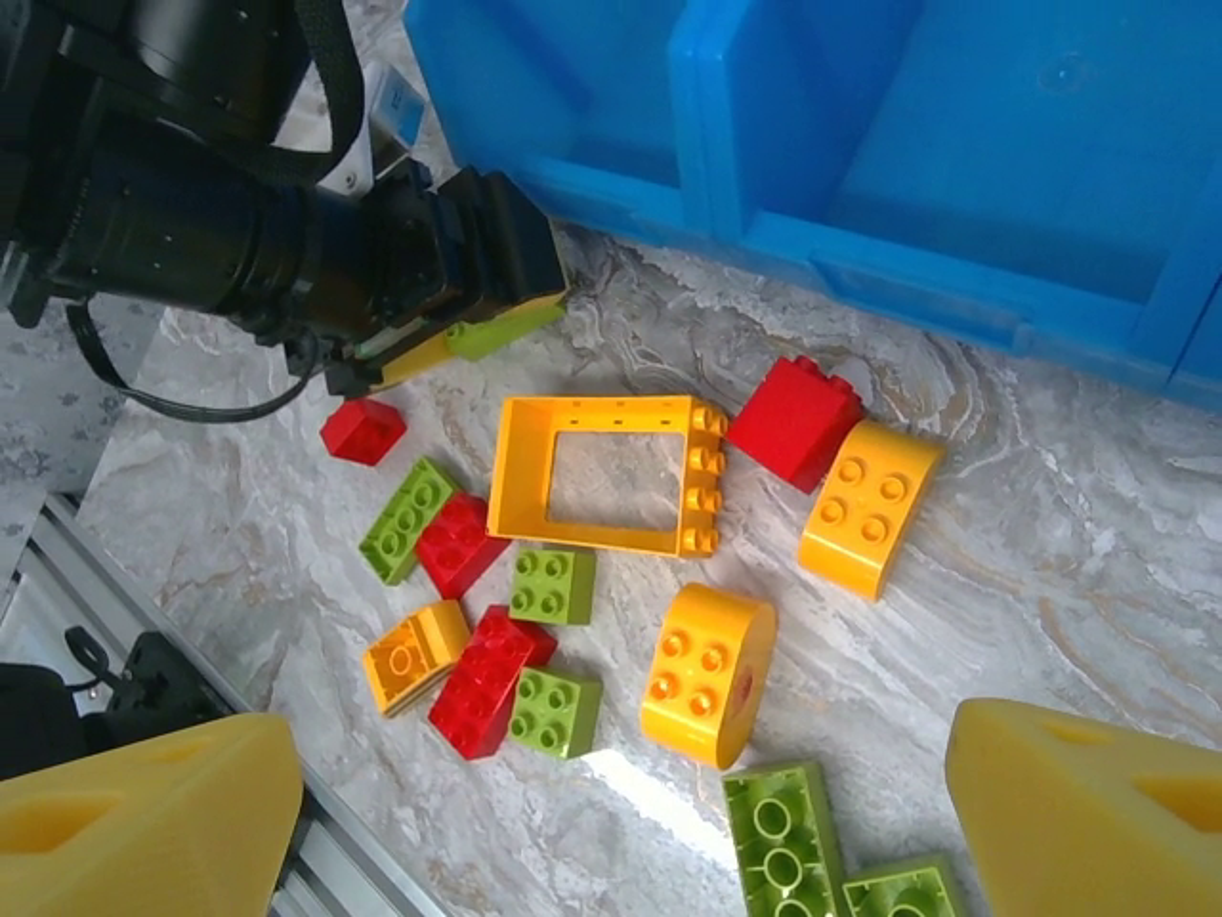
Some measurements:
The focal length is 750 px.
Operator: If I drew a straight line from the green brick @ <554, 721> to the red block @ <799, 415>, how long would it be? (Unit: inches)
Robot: 6.3 in.
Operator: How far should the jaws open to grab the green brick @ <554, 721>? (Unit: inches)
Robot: 1.4 in.
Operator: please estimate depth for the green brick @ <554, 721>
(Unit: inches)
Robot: 12.3 in.
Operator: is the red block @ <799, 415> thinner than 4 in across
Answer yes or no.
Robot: Yes.
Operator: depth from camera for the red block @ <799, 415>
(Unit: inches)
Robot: 10.8 in.
